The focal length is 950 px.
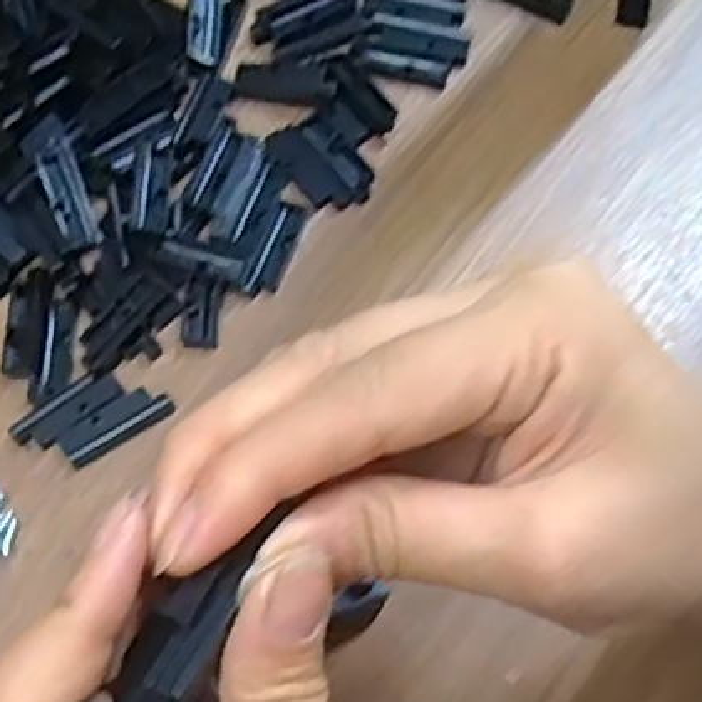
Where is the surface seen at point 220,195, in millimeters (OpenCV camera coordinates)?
(-42, -48, 326)

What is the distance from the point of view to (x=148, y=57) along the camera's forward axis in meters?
0.343

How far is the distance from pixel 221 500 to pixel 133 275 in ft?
0.565

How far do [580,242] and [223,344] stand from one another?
4.87 inches

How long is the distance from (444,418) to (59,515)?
0.542 ft

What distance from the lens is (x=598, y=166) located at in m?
0.341

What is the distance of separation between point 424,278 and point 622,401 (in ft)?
0.552

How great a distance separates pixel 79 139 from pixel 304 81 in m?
0.078

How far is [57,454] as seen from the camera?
0.291m

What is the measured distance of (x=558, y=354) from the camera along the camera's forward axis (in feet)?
0.526

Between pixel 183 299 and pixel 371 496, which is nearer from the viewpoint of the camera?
pixel 371 496

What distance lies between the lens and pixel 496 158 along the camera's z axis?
0.343 meters

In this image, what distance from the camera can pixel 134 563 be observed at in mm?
153

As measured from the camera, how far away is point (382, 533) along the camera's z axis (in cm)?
16.1

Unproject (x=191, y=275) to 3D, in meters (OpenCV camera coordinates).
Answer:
(-0.051, -0.022, 0.314)

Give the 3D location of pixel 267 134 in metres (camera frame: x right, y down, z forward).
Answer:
(-0.028, -0.070, 0.340)

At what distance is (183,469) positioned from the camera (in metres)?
0.162

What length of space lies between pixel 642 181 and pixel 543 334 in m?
0.197

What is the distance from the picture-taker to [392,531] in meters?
0.161
